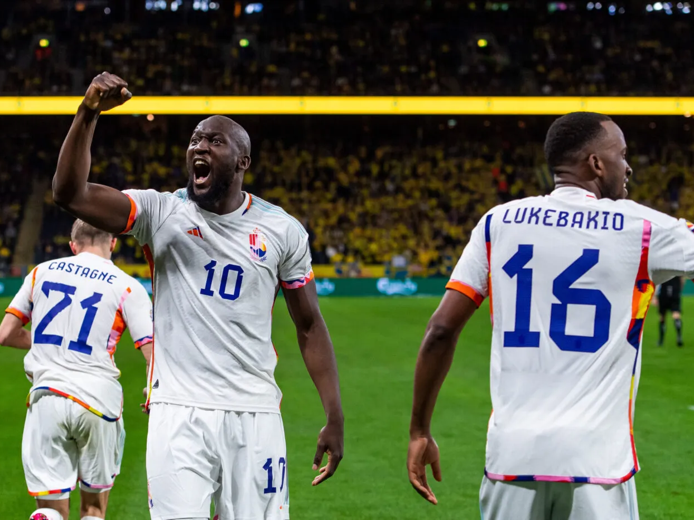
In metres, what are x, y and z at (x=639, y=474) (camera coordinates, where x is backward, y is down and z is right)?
(-8.14, 1.87, 2.55)

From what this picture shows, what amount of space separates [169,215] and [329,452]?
1.19m

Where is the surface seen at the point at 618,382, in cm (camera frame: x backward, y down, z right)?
(-297, 39, 86)

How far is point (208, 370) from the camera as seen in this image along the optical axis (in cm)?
373

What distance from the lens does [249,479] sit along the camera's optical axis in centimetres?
364

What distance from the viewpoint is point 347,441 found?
9.60 meters

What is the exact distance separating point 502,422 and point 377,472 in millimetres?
5501

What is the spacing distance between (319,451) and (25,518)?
3.90 m

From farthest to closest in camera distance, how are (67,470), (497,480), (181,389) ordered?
(67,470), (181,389), (497,480)

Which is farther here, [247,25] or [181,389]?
[247,25]

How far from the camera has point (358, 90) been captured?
36512 mm

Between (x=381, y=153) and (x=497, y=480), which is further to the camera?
(x=381, y=153)

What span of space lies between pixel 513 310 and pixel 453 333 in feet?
0.79

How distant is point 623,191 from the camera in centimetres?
326

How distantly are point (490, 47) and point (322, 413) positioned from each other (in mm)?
31584

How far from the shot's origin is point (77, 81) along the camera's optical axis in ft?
122

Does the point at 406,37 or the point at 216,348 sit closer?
the point at 216,348

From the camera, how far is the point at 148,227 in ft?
12.3

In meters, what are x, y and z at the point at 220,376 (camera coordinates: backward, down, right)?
(-3.72, 0.47, -0.51)

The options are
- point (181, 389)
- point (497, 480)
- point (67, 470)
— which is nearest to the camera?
point (497, 480)

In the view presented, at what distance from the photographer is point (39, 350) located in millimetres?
5343

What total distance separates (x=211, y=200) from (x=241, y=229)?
173 millimetres

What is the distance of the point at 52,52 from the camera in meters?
38.6
